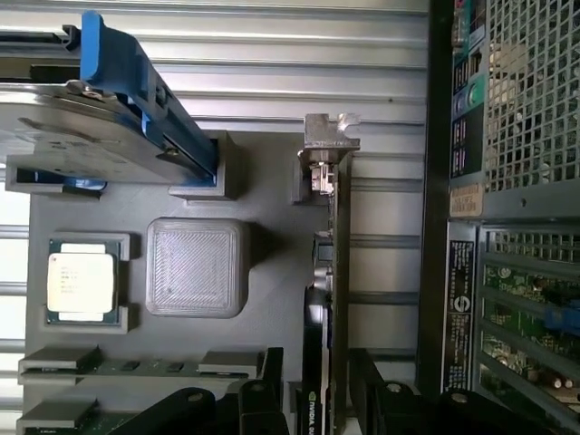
The distance separating the grey holder plate at (271, 199) and the square processor chip at (81, 280) is roughly 0.132 meters.
The spot at pixel (228, 84) and the gpu at (332, 264) are 0.155 meters apart.
In terms of distance to the camera, between the spot at pixel (297, 136) and the grey ribbed block at (197, 267) the larger belongs to the spot at pixel (297, 136).
The spot at pixel (228, 84) appears at a camera distance of 0.250 meters.
The z-distance from the camera to the square processor chip at (81, 280) is 0.225 meters.
